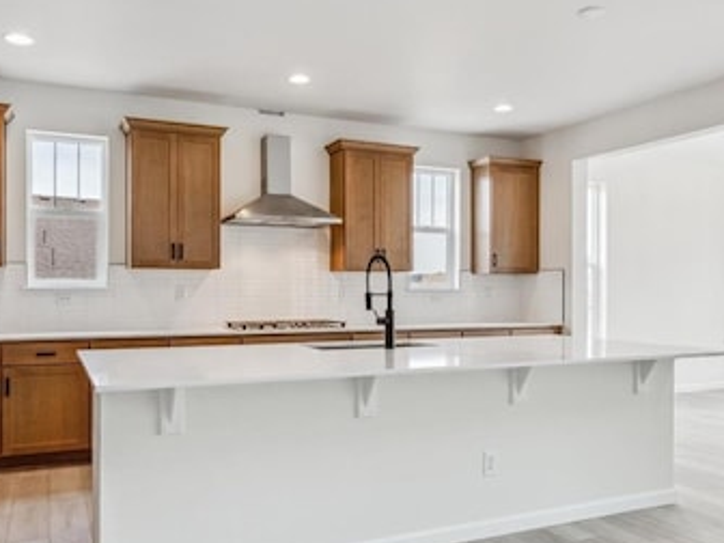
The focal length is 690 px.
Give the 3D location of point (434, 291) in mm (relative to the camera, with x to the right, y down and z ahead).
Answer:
(689, 205, 6645)

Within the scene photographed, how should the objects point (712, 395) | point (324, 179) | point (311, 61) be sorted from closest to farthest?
point (311, 61) → point (324, 179) → point (712, 395)

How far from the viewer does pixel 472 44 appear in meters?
4.42

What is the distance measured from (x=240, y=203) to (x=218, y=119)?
0.70 meters

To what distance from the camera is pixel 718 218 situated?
8.52 meters

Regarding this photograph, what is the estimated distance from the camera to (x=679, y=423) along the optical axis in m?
6.16

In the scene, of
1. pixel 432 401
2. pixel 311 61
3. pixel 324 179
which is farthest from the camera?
pixel 324 179

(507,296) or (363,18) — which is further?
(507,296)

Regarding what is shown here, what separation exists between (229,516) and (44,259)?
322 centimetres

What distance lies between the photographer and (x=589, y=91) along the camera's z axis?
542 centimetres

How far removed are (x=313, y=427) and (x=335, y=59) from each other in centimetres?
270

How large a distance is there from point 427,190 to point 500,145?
3.12ft

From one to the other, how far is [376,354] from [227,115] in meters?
3.30

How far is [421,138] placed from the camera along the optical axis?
6626 millimetres

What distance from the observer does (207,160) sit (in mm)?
5400

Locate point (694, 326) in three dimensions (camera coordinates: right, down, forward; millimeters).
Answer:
(3952, 665, 8285)

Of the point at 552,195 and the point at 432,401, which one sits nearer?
the point at 432,401

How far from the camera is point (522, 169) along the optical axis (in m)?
6.76

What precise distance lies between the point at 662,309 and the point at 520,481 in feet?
17.7

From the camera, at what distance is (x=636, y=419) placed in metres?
3.79

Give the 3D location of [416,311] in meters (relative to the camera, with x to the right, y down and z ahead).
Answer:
(0.52, 0.39, 6.54)

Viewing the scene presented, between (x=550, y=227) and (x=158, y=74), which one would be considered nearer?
(x=158, y=74)

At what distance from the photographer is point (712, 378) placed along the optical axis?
27.2ft
